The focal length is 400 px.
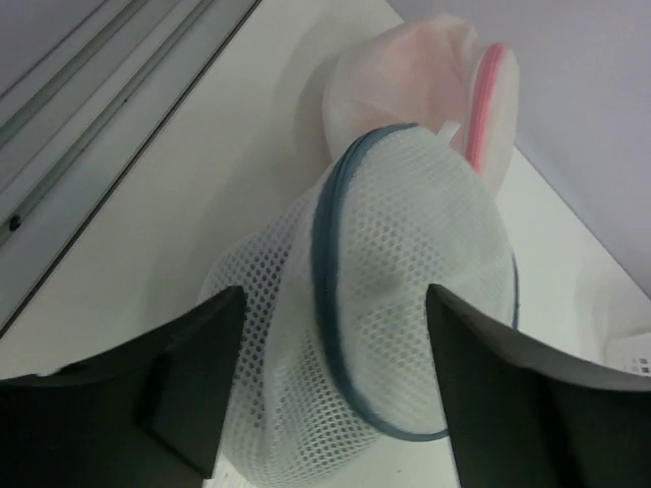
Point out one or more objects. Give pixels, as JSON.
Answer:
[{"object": "white mesh bag", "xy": [407, 305]}]

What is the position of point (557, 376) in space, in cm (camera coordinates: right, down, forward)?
(3.8, 2.2, 6.6)

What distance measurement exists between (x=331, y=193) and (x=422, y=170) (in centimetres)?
5.6

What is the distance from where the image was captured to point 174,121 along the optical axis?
25.2 cm

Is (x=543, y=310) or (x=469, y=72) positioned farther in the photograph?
(x=543, y=310)

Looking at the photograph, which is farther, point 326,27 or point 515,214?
point 515,214

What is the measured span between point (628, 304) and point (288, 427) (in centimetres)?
65.7

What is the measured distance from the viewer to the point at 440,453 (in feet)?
1.066

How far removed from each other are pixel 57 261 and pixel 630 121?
0.561m

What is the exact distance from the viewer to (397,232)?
6.41 inches

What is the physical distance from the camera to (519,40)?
0.417 metres

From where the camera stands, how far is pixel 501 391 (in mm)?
81

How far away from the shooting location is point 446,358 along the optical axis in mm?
122

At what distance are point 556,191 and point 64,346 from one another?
0.605 meters

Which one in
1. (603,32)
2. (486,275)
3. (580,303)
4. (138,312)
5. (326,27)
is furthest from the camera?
(580,303)

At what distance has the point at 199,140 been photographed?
0.259 m

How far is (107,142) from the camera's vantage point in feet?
0.752

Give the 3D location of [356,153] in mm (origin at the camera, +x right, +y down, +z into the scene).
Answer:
(10, -37, 161)
